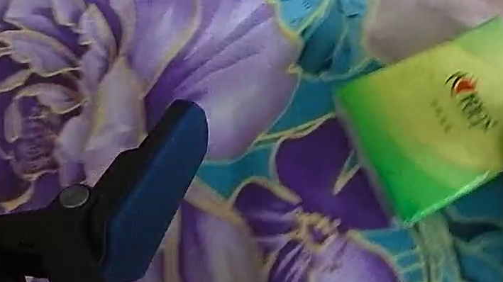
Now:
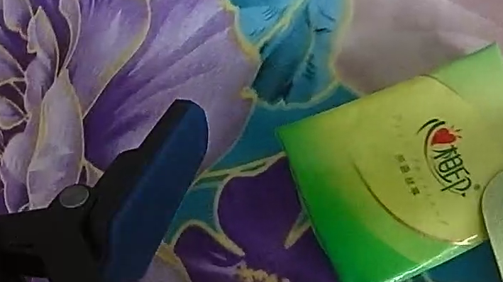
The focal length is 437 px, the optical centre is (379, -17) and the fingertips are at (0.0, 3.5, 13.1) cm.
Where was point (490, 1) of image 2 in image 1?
out of view
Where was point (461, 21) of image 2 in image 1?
[468, 5]
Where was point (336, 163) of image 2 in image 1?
[384, 111]
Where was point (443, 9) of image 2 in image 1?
out of view
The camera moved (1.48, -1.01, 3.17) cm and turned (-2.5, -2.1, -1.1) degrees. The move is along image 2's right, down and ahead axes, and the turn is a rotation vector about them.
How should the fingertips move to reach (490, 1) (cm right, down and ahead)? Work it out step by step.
In image 1: out of view, so can't triangulate
Estimated depth ~ 14.2 cm
Right of the camera = (x - centre x) * depth / focal length = (490 - 379) * 14.2 / 437 = 3.6 cm
Down from the camera = (y - centre y) * depth / focal length = (1 - (-17)) * 14.2 / 437 = 0.6 cm
Offset = (right, down, depth) - fingertips = (3.6, 0.6, 14.2) - (0.0, 3.5, 13.1) = (3.6, -2.9, 1.1) cm
If I closed now, would that point be between the fingertips? no
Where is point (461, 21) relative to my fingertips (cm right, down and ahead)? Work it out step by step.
In image 1: (468, 5)
Lens distortion: small
Corrected for the turn = (468, 5) rotated by (2.5, 2.1, 1.1) degrees = (484, -12)
Shift in y = -12 - 21 = -33 px
Pixels from centre = -12 - (-17) = 5 px
Depth = (focal length * move down - pixels from centre * move ahead) / shift = (437 * (-1.01) - 5 * 3.17) / (-33) = (-441.37 - 15.85) / (-33) = -457.22 / (-33) = 13.9 cm
Right of the camera = (x - centre x) * depth / focal length = (461 - 379) * 13.9 / 437 = 2.6 cm
Down from the camera = (y - centre y) * depth / focal length = (21 - (-17)) * 13.9 / 437 = 1.2 cm
Offset = (right, down, depth) - fingertips = (2.6, 1.2, 13.9) - (0.0, 3.5, 13.1) = (2.6, -2.3, 0.8) cm
If I closed now, would that point be between the fingertips? no
